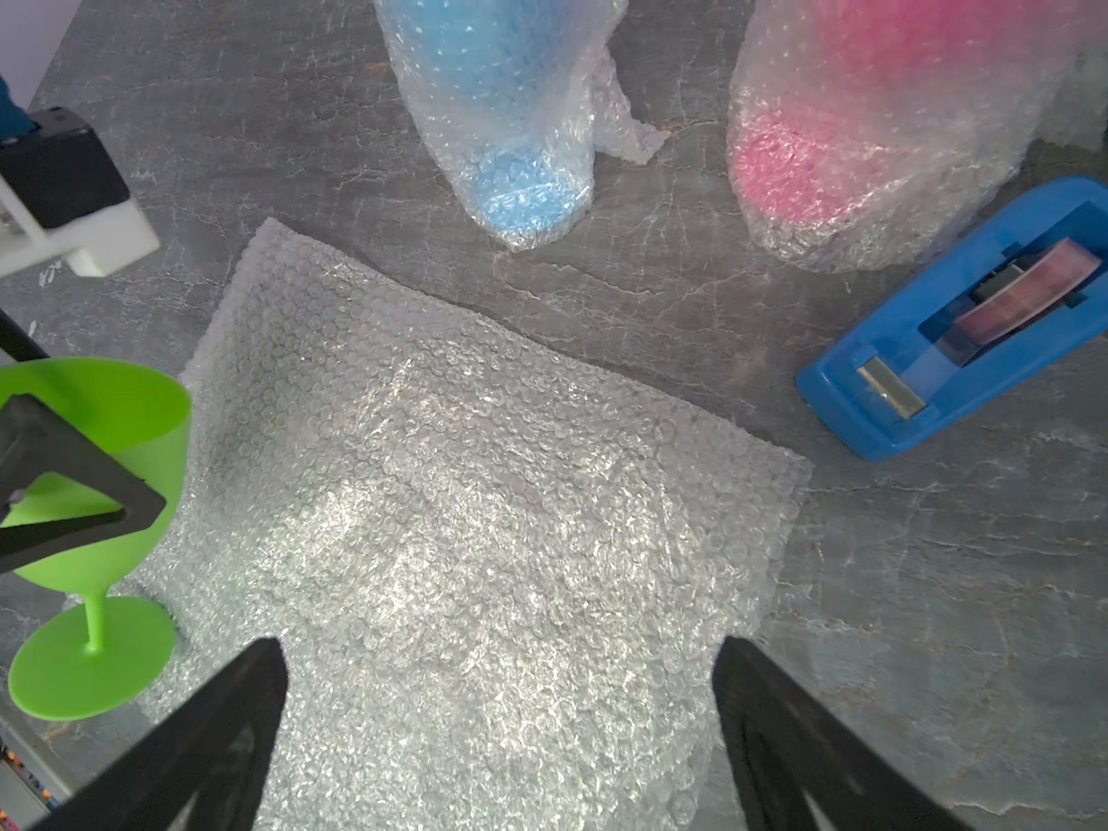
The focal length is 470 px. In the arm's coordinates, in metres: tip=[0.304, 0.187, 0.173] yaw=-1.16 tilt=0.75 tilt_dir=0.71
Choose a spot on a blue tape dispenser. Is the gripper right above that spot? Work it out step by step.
Blue tape dispenser: pixel (955, 309)
Where the gripper would land: (578, 586)
Offset right in the picture ≈ 0.165 m
Offset up in the picture ≈ 0.113 m
Picture right, in the arm's axes = (cos(yaw), sin(yaw)) = (cos(-1.16), sin(-1.16)) = (0.399, -0.917)
Picture up, in the arm's axes = (-sin(yaw), cos(yaw)) = (0.917, 0.399)
Move = offset right · picture right + offset up · picture up = 0.165 · (0.399, -0.917) + 0.113 · (0.917, 0.399) = (0.169, -0.106) m
Goal = tip + move = (0.304, 0.187) + (0.169, -0.106) = (0.473, 0.081) m
Distance to move = √(0.169² + (-0.106)²) = 0.199 m
Lined up (within 0.02 m)? 0.199 ≥ 0.02, so no
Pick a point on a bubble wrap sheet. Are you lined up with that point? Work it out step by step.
Bubble wrap sheet: pixel (498, 534)
Where the gripper would land: (578, 586)
Offset right in the picture ≈ -0.043 m
Offset up in the picture ≈ 0.024 m
Picture right, in the arm's axes = (cos(yaw), sin(yaw)) = (cos(-1.16), sin(-1.16)) = (0.399, -0.917)
Picture up, in the arm's axes = (-sin(yaw), cos(yaw)) = (0.917, 0.399)
Move = offset right · picture right + offset up · picture up = -0.043 · (0.399, -0.917) + 0.024 · (0.917, 0.399) = (0.005, 0.049) m
Goal = tip + move = (0.304, 0.187) + (0.005, 0.049) = (0.309, 0.236) m
Distance to move = √(0.005² + 0.049²) = 0.049 m
Lined up (within 0.02 m)? 0.049 ≥ 0.02, so no
